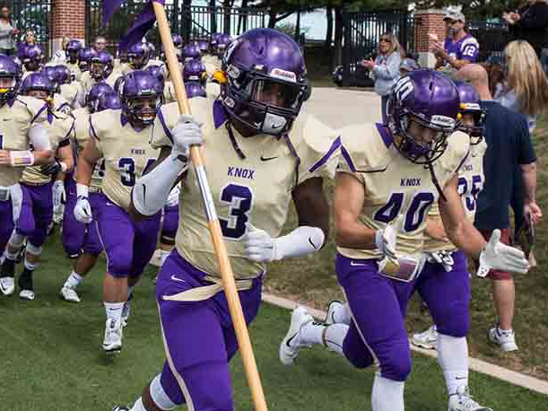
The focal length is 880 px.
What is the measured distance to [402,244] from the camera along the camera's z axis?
4.79 meters

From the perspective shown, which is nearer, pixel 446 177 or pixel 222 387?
pixel 222 387

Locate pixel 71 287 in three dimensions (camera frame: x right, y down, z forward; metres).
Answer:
(-1.78, 0.72, 7.89)

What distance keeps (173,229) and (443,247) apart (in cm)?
338

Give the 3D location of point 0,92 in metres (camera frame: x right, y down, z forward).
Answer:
(-2.11, -0.87, 6.91)

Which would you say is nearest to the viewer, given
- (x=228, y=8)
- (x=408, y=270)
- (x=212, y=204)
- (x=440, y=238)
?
(x=212, y=204)

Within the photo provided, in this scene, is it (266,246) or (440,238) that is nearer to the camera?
(266,246)

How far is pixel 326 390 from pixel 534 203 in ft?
6.54

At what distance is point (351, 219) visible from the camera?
4.29m

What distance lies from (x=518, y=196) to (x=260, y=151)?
407 centimetres

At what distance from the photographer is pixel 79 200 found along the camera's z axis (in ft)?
20.6

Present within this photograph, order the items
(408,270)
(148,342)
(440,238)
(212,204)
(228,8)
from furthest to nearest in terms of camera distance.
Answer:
1. (228,8)
2. (148,342)
3. (440,238)
4. (408,270)
5. (212,204)

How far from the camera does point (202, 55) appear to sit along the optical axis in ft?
42.9

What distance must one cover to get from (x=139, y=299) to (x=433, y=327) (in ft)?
8.96

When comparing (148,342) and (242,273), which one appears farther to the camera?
(148,342)

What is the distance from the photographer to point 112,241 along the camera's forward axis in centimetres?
628

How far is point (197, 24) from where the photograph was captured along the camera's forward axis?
25660 millimetres

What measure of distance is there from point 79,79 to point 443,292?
8.57 meters

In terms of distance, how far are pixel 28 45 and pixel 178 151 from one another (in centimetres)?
1057

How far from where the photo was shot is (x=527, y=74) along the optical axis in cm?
692

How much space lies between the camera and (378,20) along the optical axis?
25826mm

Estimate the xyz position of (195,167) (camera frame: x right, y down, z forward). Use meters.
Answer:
(-0.31, -0.15, 3.50)

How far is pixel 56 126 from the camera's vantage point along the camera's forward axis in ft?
26.2
